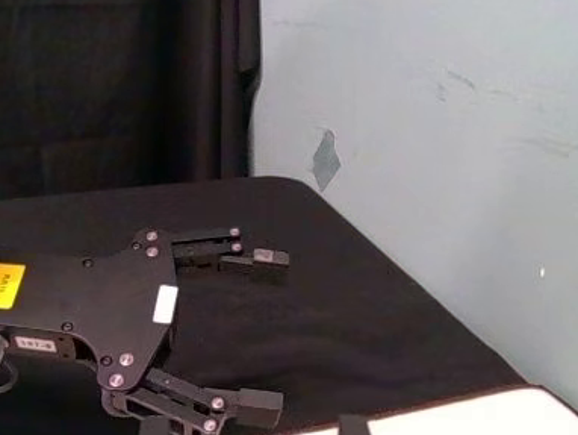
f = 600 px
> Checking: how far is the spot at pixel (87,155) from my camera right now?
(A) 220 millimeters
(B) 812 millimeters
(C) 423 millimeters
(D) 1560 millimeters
B
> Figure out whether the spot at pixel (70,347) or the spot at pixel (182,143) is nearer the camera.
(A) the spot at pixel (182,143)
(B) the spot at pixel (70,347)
B
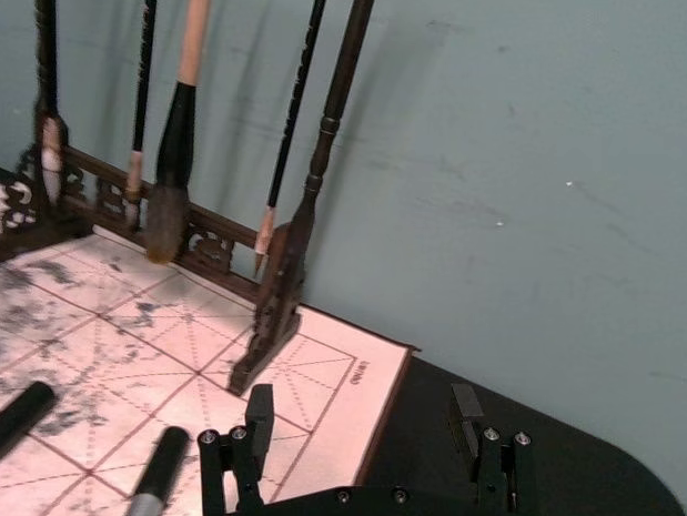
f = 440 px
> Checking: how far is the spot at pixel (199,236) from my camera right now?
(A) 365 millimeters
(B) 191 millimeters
A
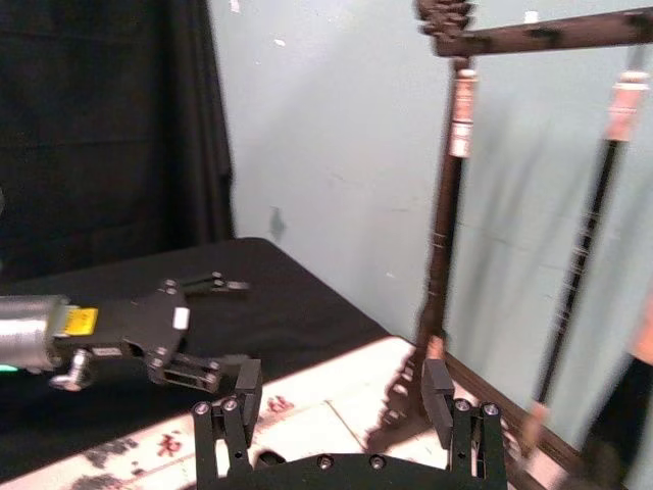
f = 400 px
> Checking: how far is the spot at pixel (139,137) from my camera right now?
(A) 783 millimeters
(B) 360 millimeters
A
